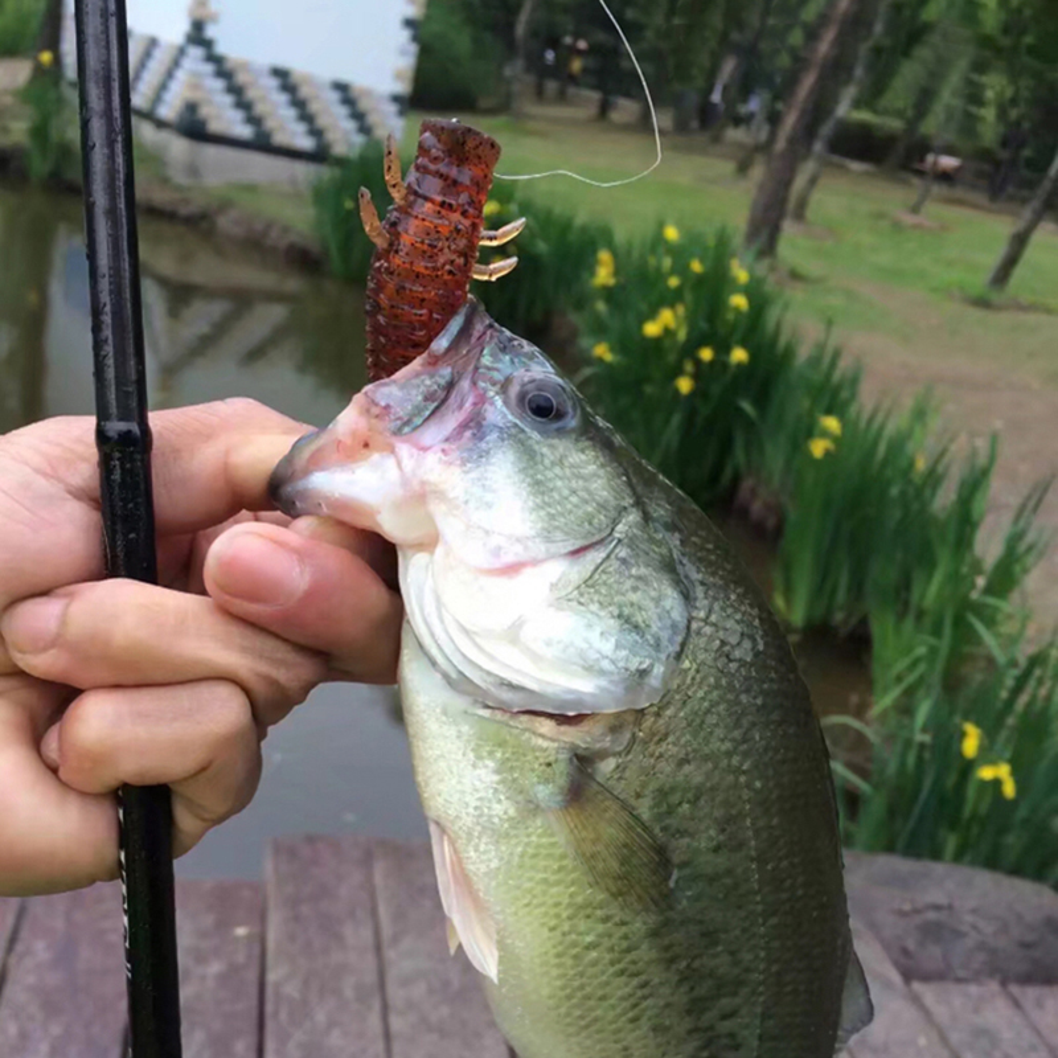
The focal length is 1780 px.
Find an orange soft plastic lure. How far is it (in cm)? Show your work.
Pixel: (429, 242)
Edge pixels: (384, 377), (466, 126)
Apparent size = √((466 - 384)² + (377 - 126)²) = 264 px
True size ≈ 4.8 cm
Distance from the camera = focal length × true size / apparent size = 1780 × 4.8 / 264 = 32.4 cm
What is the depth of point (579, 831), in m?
0.352
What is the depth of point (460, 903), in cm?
36.7
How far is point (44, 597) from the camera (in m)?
0.358
